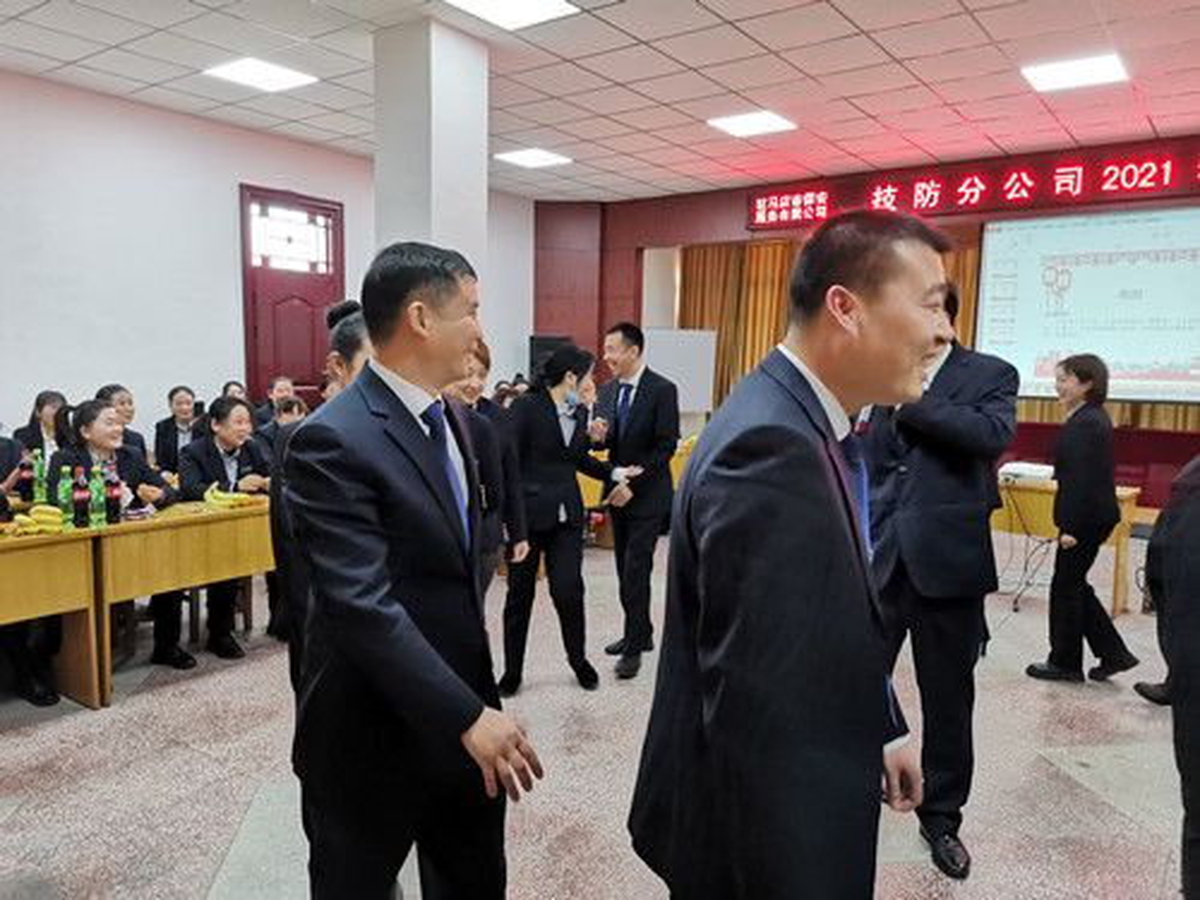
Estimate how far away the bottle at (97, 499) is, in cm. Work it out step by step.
Edge pixels: (96, 463), (97, 527)
True size: about 27.4 cm
Size in pixels = sqrt((97 - 96)^2 + (527 - 463)^2) = 64 px
Focal length: about 900 px
Distance = focal length * true size / size in pixels = 900 * 27.4 / 64 = 385.3 cm
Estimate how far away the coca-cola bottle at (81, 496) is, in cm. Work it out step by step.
Edge pixels: (81, 466), (80, 527)
True size: about 26.2 cm
Size in pixels = sqrt((81 - 80)^2 + (527 - 466)^2) = 61 px
Distance = focal length * true size / size in pixels = 900 * 26.2 / 61 = 386.6 cm
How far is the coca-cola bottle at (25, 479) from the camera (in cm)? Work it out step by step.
Edge pixels: (26, 450), (24, 502)
True size: about 25.6 cm
Size in pixels = sqrt((26 - 24)^2 + (502 - 450)^2) = 52 px
Distance = focal length * true size / size in pixels = 900 * 25.6 / 52 = 443.1 cm
